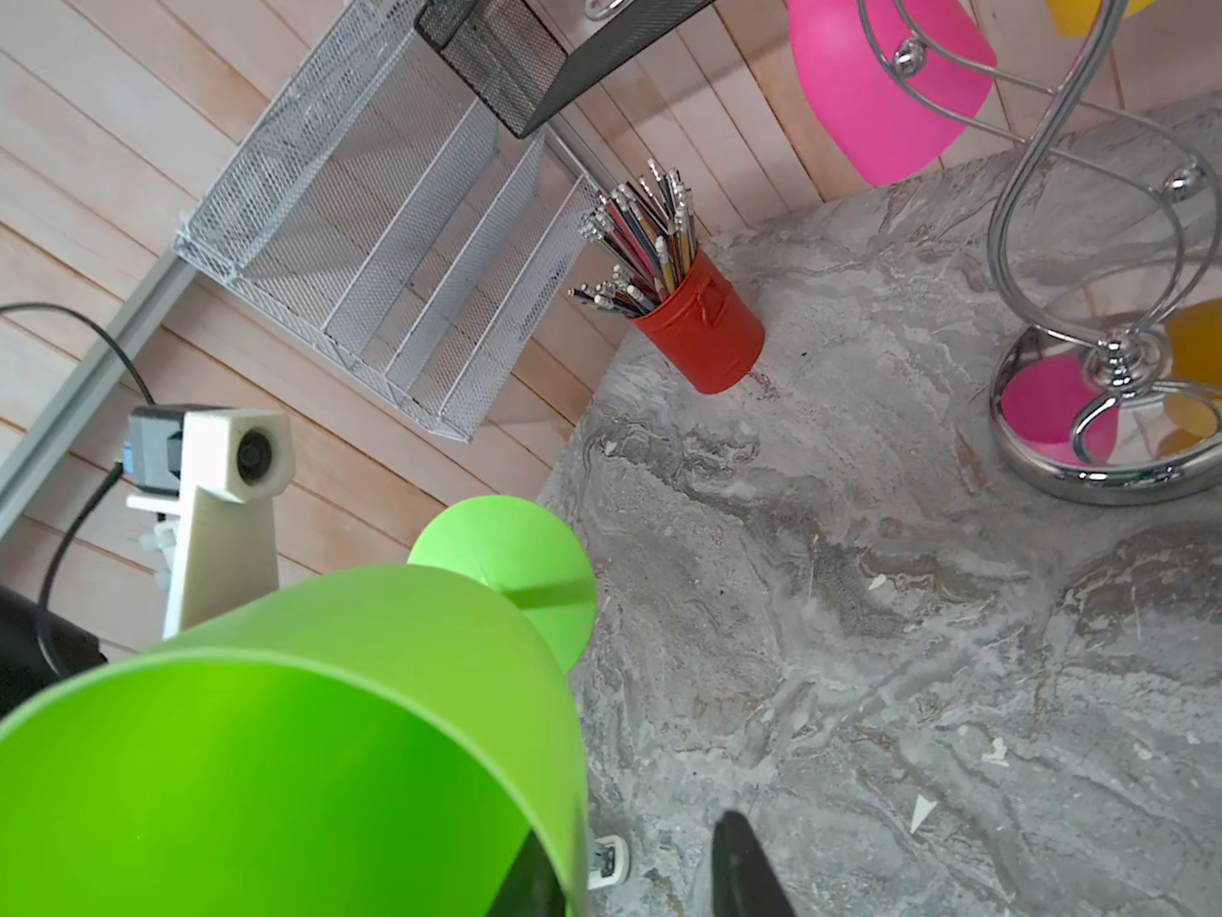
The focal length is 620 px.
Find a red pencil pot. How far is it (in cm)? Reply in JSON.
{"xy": [702, 328], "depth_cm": 57.9}
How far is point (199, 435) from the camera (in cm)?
22.5
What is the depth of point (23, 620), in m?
0.234
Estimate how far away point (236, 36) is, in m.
0.621
